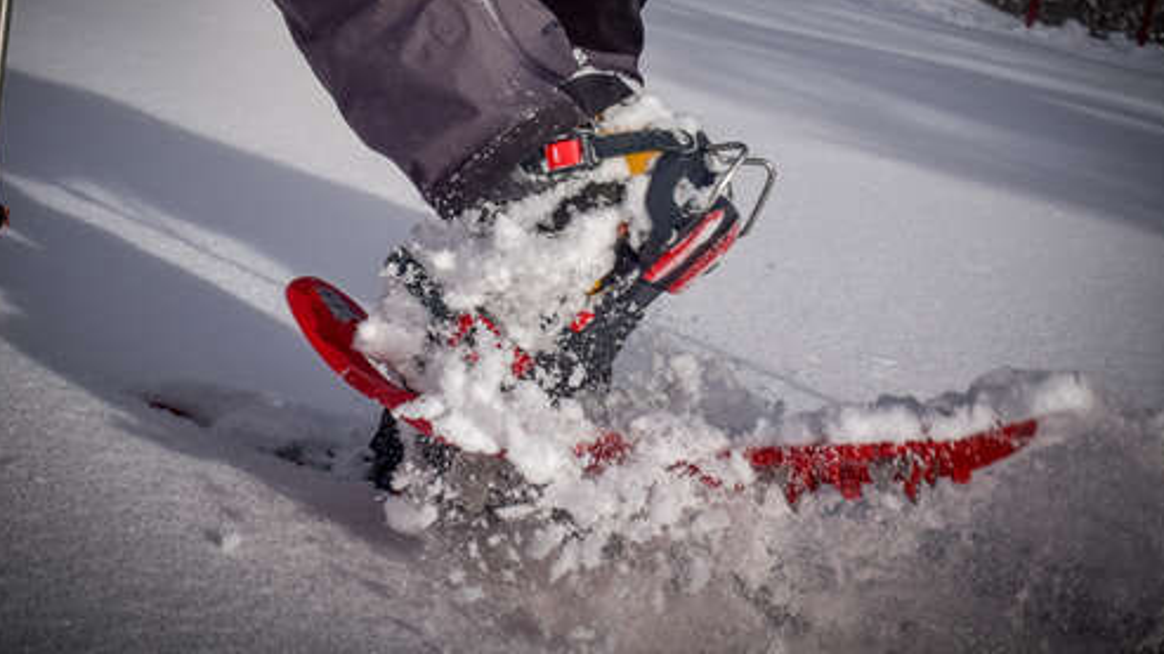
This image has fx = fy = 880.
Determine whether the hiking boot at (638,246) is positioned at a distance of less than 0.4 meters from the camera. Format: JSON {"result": false}
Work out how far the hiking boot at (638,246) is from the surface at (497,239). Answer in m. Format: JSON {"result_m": 0.120}
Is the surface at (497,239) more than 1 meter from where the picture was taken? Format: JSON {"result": false}
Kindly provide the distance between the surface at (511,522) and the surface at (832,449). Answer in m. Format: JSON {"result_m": 0.260}
